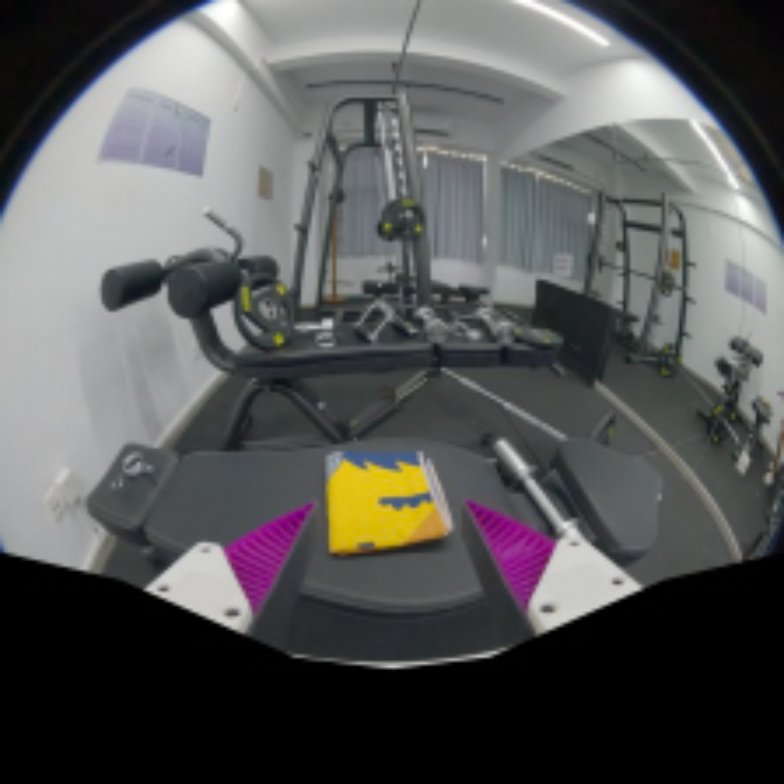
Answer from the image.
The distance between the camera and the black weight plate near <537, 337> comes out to 1010 mm.
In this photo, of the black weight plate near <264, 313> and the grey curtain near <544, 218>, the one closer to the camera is the black weight plate.
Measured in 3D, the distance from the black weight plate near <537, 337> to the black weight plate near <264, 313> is 944 mm.
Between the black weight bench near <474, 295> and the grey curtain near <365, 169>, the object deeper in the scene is the grey curtain.
